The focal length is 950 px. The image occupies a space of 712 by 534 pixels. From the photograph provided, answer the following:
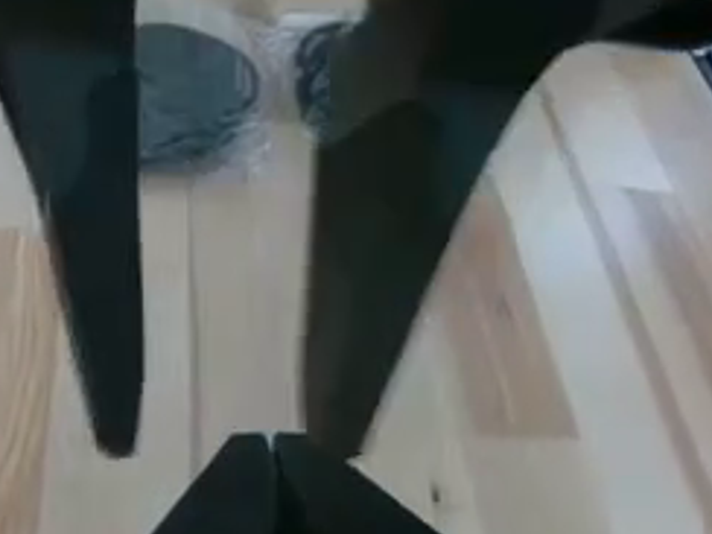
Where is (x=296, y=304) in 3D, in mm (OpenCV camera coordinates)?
(-22, 14, 340)

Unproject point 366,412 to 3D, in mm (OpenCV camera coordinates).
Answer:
(1, 19, 126)

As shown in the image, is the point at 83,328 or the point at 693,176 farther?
the point at 693,176

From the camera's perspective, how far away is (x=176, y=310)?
322 mm

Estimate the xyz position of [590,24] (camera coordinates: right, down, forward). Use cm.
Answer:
(2.9, -3.1, 12.8)

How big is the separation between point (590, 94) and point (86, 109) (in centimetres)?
41.5

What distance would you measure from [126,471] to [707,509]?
190 millimetres

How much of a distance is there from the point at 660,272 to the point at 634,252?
13 mm

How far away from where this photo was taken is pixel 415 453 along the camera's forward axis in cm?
30.9

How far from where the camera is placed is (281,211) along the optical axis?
14.63 inches

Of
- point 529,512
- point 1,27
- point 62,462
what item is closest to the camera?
point 1,27

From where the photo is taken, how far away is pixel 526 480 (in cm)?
31.5

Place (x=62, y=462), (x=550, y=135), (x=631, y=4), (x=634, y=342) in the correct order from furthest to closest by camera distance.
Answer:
(x=550, y=135) → (x=634, y=342) → (x=62, y=462) → (x=631, y=4)

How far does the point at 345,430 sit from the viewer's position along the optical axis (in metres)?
0.126

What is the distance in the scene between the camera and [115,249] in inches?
4.40

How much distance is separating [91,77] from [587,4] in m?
0.063

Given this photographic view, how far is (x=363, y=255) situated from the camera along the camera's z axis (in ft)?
0.420

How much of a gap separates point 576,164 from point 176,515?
0.389 metres

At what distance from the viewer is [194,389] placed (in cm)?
30.1

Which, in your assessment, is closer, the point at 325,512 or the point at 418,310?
the point at 325,512

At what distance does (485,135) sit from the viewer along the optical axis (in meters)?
0.127

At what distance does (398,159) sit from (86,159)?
0.040 meters
